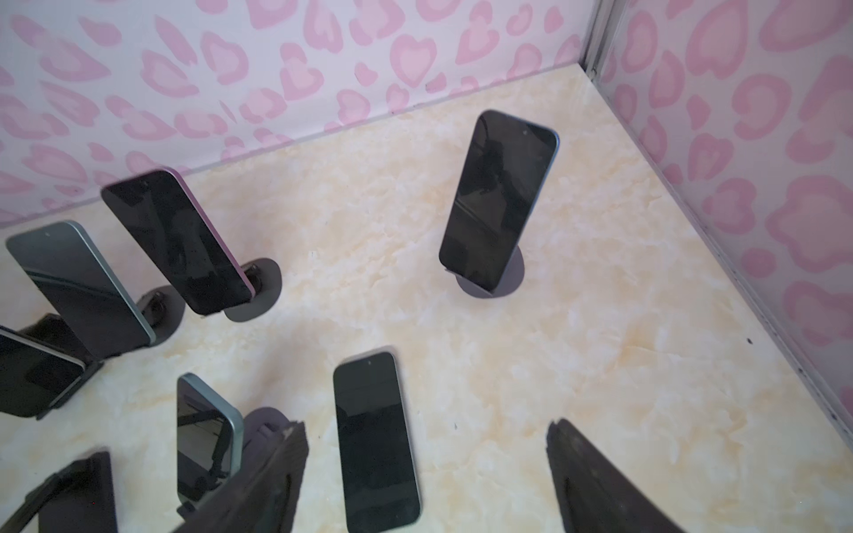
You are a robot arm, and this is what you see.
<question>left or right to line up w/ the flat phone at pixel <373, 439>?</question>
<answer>left</answer>
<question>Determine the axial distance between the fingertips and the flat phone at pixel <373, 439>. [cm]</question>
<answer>13.1 cm</answer>
